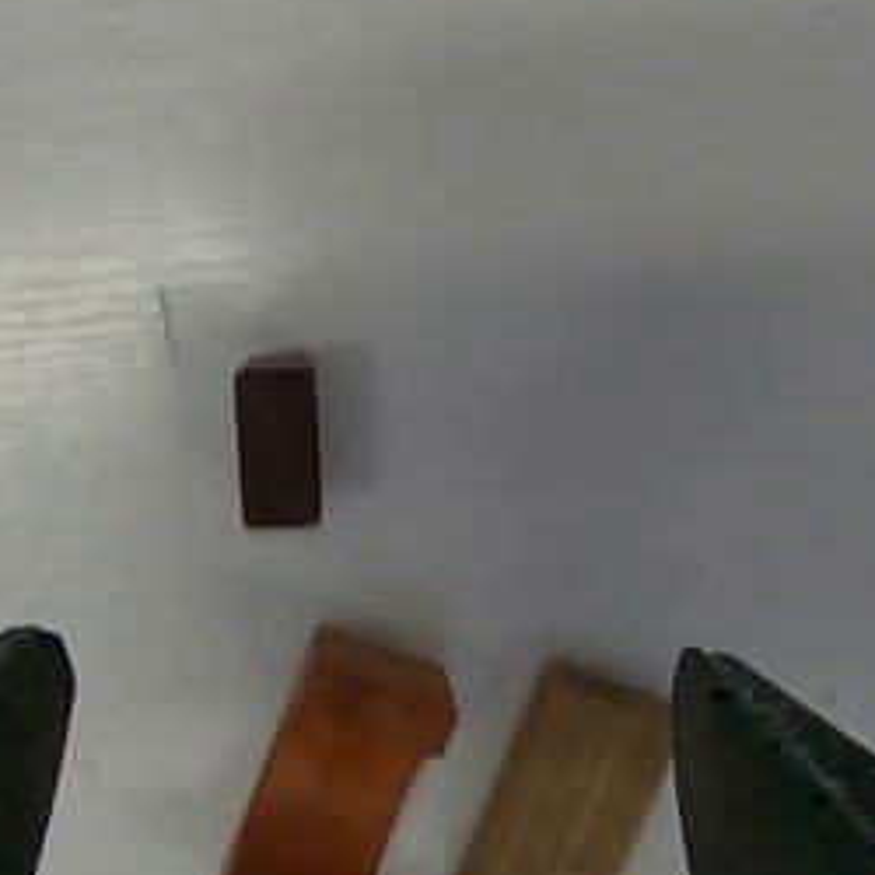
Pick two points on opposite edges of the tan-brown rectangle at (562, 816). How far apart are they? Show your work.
True size ≈ 3.1 cm
Edges: (496, 788), (631, 845)
Size in pixels = √((631 - 496)² + (845 - 788)²) = 147 px
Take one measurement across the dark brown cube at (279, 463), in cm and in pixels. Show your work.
True size ≈ 3.1 cm
Edges: (273, 355), (283, 526)
Size in pixels = √((283 - 273)² + (526 - 355)²) = 171 px
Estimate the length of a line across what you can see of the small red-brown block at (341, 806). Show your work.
True size ≈ 2.9 cm
Edges: (260, 774), (390, 826)
Size in pixels = √((390 - 260)² + (826 - 774)²) = 140 px
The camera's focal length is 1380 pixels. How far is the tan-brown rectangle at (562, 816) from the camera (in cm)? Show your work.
Depth = focal length · true size / size in pixels = 1380 · 3.1 / 147 = 29.1 cm
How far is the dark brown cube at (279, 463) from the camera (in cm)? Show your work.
Depth = focal length · true size / size in pixels = 1380 · 3.1 / 171 = 25.0 cm
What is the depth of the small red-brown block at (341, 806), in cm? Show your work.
Depth = focal length · true size / size in pixels = 1380 · 2.9 / 140 = 28.6 cm
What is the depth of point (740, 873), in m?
0.120
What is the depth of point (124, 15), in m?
0.263
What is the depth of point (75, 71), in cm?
26.5
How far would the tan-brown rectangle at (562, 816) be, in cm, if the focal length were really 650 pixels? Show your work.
Depth = focal length · true size / size in pixels = 650 · 3.1 / 147 = 13.7 cm
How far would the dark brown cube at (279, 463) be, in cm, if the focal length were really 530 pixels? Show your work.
Depth = focal length · true size / size in pixels = 530 · 3.1 / 171 = 9.6 cm
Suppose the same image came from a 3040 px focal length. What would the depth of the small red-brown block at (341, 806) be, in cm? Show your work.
Depth = focal length · true size / size in pixels = 3040 · 2.9 / 140 = 63.0 cm
